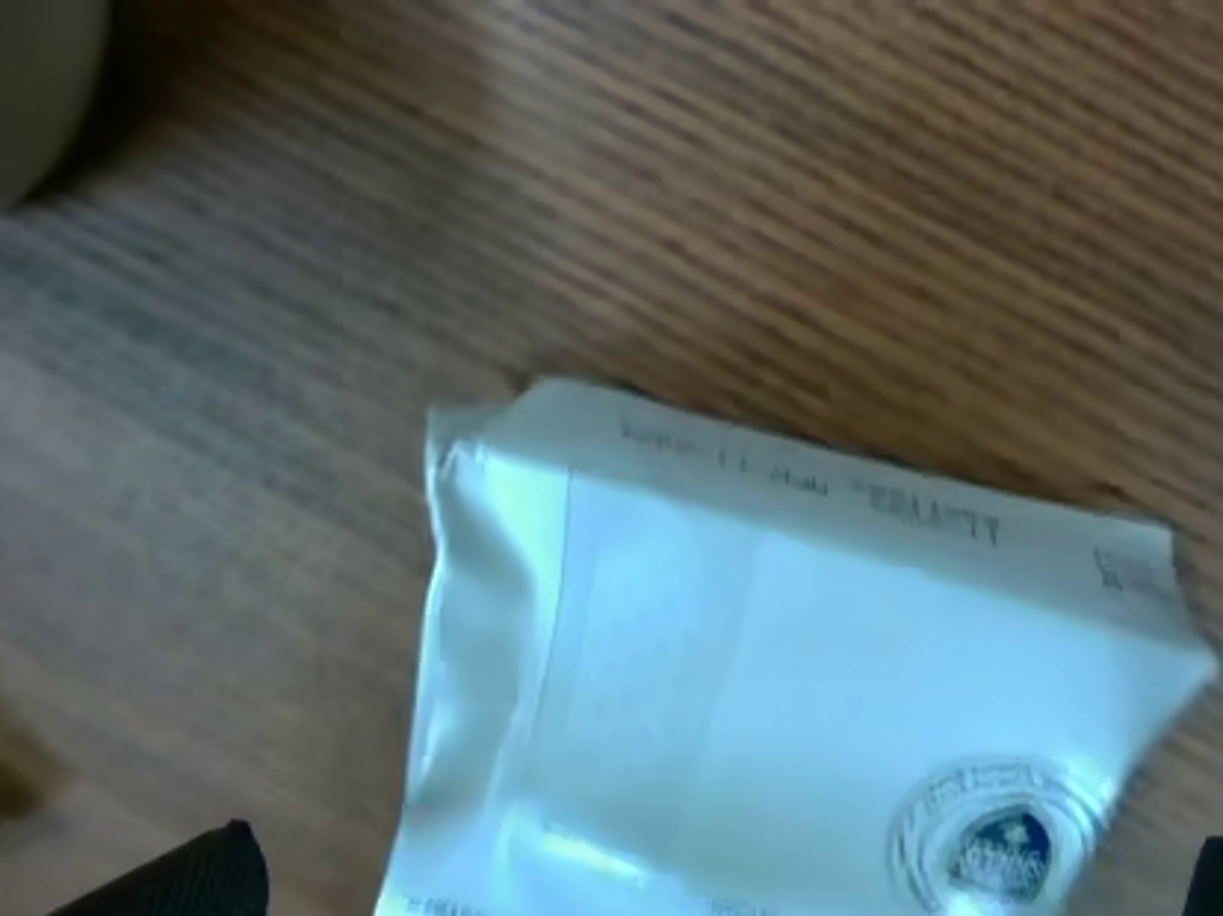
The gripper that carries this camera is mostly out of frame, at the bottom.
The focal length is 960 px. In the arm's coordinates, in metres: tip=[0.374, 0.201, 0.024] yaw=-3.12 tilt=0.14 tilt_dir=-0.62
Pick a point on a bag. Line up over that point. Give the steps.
Bag: pixel (807, 669)
Spot straight below the gripper: (731, 825)
Offset right in the picture ~ 0.007 m
Offset up in the picture ~ 0.019 m
Picture right, in the arm's axes = (cos(yaw), sin(yaw)) = (cos(-3.12), sin(-3.12)) = (-1.000, -0.022)
Picture up, in the arm's axes = (-sin(yaw), cos(yaw)) = (0.022, -1.000)
Move = offset right * picture right + offset up * picture up = 0.007 * (-1.000, -0.022) + 0.019 * (0.022, -1.000) = (-0.007, -0.019) m
Goal = tip + move = (0.374, 0.201) + (-0.007, -0.019) = (0.367, 0.182) m
Distance to move = sqrt((-0.007)**2 + (-0.019)**2) = 0.02025 m
Already lined up (within 0.02 m)? 0.02025 >= 0.02, so no
